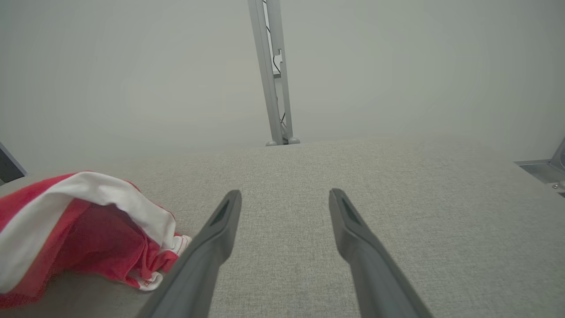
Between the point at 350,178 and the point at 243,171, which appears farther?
the point at 243,171

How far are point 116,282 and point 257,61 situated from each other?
0.583m

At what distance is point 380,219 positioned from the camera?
23.3 centimetres

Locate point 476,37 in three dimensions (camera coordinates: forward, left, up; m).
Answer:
(0.541, -0.512, 0.363)

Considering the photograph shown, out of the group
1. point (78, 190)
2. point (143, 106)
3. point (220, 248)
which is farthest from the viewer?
point (143, 106)

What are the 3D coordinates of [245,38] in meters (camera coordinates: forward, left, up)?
(0.564, 0.094, 0.360)

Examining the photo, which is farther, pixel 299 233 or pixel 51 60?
pixel 51 60

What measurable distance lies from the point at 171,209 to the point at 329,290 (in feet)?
0.718

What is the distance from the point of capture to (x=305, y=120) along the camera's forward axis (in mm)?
700

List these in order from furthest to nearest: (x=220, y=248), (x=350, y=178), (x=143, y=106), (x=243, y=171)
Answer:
(x=143, y=106) → (x=243, y=171) → (x=350, y=178) → (x=220, y=248)

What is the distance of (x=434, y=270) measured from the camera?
7.18 inches

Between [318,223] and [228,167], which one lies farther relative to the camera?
[228,167]

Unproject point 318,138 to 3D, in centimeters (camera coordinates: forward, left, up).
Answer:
(73.3, -12.5, 12.6)

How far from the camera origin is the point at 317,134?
0.726 meters

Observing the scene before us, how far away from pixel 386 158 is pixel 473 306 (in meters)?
0.221

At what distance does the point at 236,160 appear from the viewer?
38.4 cm

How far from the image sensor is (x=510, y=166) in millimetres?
302

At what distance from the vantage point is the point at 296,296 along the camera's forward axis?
0.582ft

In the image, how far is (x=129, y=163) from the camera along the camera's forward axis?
444 millimetres

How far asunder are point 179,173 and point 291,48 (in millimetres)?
449

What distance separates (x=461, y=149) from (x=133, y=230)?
0.461m

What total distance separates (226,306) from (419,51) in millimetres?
721

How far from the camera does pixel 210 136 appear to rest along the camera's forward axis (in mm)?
724
